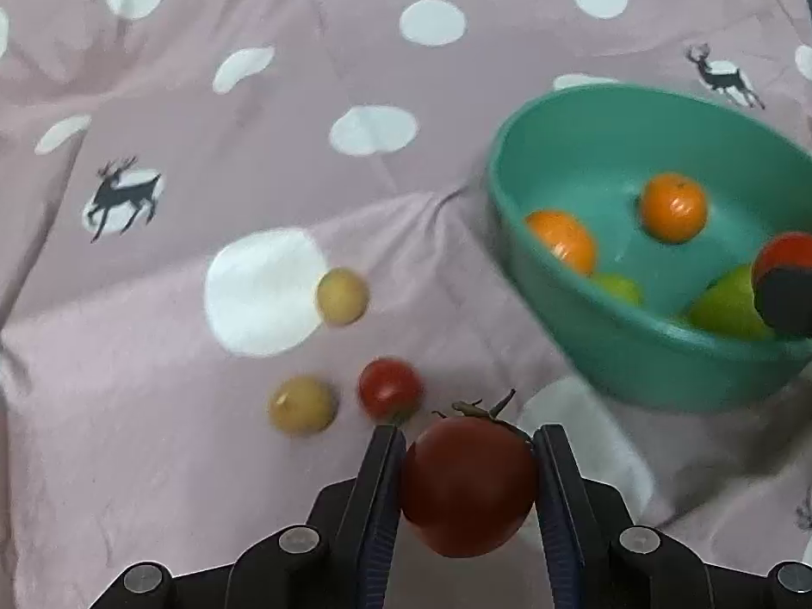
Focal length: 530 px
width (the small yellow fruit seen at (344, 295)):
2.6 cm
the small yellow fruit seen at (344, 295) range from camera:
25.7 cm
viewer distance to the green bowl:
31.5 cm
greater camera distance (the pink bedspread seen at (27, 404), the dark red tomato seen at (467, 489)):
the pink bedspread
